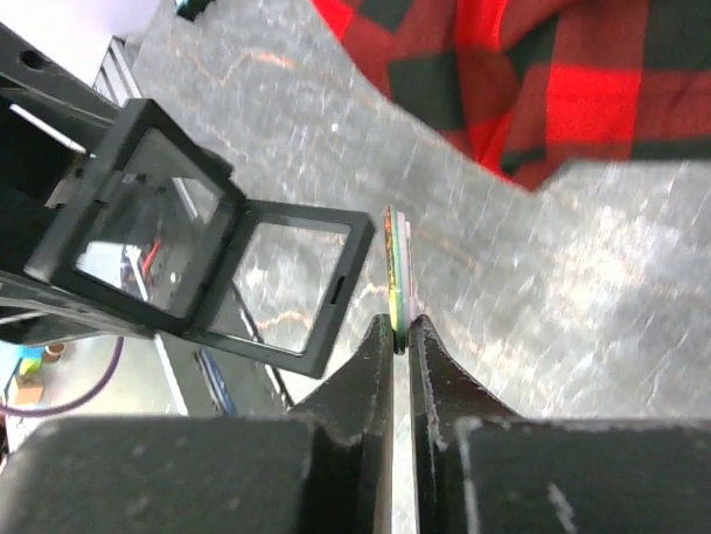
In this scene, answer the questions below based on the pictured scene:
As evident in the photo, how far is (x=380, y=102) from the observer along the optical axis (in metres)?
0.34

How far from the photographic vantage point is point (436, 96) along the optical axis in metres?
0.24

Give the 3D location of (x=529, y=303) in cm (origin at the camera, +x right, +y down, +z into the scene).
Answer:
(8.8, 1.8, 24.8)

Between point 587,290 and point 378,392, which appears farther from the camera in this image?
point 587,290

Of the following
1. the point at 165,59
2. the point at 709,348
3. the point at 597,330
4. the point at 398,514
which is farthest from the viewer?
the point at 165,59

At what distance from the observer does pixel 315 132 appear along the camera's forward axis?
38.1cm

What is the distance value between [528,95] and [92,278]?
0.19m

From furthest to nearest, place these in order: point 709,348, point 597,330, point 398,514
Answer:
point 597,330
point 709,348
point 398,514

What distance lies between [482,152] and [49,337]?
21.7 cm

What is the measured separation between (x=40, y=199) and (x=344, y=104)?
7.74 inches

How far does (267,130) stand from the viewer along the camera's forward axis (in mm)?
425

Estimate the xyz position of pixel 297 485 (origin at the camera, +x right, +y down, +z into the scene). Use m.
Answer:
(-0.004, 0.014, 0.032)

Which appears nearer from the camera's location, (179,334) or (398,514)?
(398,514)

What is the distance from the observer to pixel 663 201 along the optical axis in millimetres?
207

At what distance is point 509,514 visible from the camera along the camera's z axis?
3.0cm

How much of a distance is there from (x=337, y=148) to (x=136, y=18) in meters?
0.49

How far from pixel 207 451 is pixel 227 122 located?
1.550 feet

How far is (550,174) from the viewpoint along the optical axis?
24.3 centimetres

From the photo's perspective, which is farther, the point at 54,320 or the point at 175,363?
the point at 175,363

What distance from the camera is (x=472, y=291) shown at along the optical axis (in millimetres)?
273

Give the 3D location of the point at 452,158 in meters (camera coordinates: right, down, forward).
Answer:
(0.057, -0.063, 0.290)

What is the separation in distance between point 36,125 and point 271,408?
23.8 cm

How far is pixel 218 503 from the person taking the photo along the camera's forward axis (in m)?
0.03
